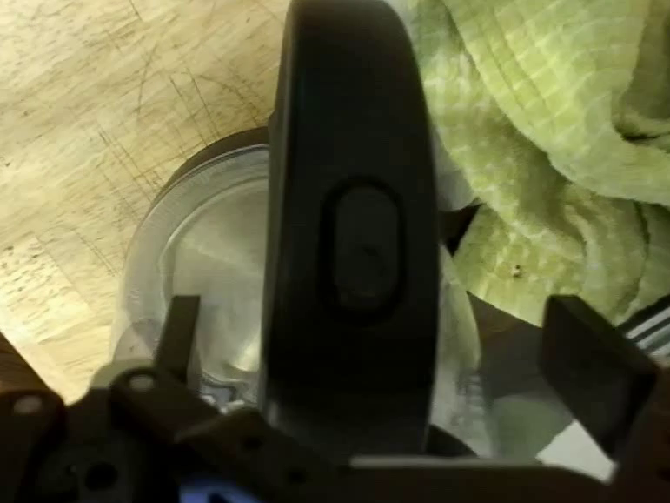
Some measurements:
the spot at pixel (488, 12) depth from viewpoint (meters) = 0.27
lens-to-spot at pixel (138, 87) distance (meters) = 0.30
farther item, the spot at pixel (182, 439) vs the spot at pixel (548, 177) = spot at pixel (548, 177)
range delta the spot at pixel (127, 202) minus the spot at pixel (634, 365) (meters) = 0.20
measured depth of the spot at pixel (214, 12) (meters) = 0.29
